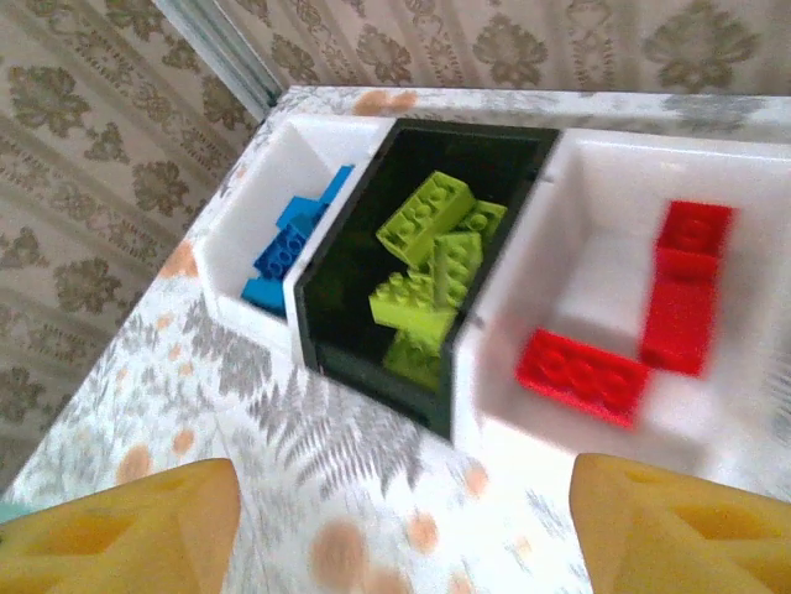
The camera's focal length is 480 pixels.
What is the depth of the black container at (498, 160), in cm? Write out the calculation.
Physical size ≈ 17.9 cm
Edges: (361, 391), (457, 124)
Apparent size = √((457 - 361)² + (391 - 124)²) = 284 px
Distance from the camera = focal length × physical size / apparent size = 480 × 17.9 / 284 = 30.3 cm
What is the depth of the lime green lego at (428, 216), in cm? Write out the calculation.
Physical size ≈ 6.8 cm
Edges: (393, 254), (462, 182)
Apparent size = √((462 - 393)² + (254 - 182)²) = 100 px
Distance from the camera = focal length × physical size / apparent size = 480 × 6.8 / 100 = 32.6 cm
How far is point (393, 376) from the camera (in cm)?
28.2
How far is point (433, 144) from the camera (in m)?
0.323
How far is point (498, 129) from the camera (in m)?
0.290
